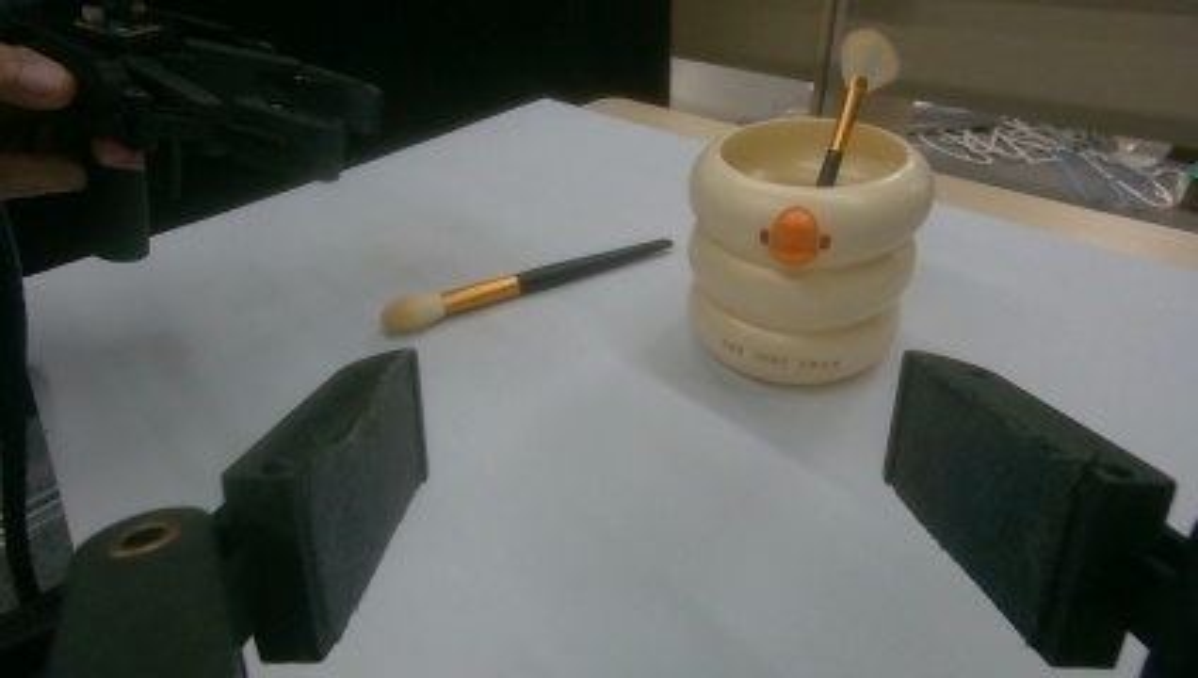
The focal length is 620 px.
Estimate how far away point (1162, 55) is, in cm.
118.1
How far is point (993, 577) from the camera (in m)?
0.076
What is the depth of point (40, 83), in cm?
22.3
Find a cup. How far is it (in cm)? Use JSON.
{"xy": [801, 255], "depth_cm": 23.6}
